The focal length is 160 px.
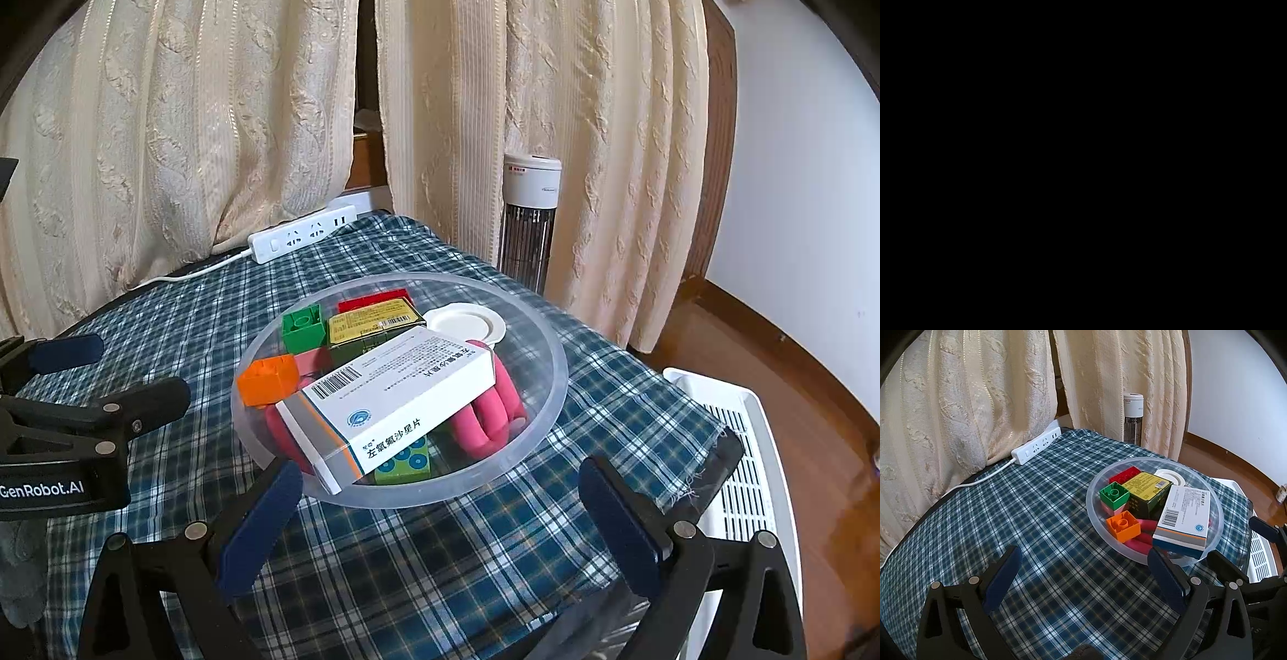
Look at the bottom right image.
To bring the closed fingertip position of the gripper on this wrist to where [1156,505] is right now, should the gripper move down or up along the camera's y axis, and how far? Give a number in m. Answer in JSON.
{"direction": "up", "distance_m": 0.030}

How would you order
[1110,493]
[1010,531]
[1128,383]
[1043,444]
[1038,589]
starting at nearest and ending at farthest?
[1038,589]
[1110,493]
[1010,531]
[1043,444]
[1128,383]

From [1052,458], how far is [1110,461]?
6.18 inches

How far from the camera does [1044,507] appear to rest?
0.273 m

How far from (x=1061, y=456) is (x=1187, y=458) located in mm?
1957

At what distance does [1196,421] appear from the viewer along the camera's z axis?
1706mm

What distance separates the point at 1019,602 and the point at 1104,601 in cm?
10.9

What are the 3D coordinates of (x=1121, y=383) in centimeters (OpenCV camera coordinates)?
(13.0, -41.3, 42.0)

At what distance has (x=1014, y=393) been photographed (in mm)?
348

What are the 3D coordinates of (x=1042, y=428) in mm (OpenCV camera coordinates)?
(-120, -211, 406)

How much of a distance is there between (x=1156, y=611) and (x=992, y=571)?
0.173m

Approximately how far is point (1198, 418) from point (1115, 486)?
2529 mm

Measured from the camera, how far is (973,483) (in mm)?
358

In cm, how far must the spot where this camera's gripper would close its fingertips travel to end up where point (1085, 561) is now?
7.9

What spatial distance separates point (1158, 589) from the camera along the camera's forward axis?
15.3 cm

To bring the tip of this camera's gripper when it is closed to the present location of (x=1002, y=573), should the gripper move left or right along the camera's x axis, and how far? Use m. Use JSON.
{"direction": "left", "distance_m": 0.047}

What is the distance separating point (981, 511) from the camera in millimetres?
290

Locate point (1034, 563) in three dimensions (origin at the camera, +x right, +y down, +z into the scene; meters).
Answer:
(-0.070, 0.086, 0.200)

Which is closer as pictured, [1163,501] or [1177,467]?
[1163,501]

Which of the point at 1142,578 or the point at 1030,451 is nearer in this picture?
the point at 1142,578

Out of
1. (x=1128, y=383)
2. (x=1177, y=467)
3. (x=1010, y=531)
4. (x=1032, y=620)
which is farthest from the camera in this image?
(x=1128, y=383)

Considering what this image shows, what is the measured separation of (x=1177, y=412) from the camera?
98.2 cm

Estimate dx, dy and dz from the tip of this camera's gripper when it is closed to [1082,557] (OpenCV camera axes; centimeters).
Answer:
(-0.1, 4.0, 6.9)

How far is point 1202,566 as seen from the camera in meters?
0.156

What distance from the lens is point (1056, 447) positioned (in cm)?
44.9

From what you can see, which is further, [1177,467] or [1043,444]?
[1043,444]

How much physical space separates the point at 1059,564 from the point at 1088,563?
39 mm
